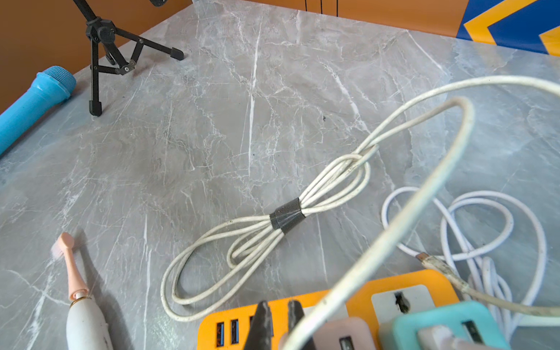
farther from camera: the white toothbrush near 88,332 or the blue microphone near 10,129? The blue microphone
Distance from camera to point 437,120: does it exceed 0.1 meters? Yep
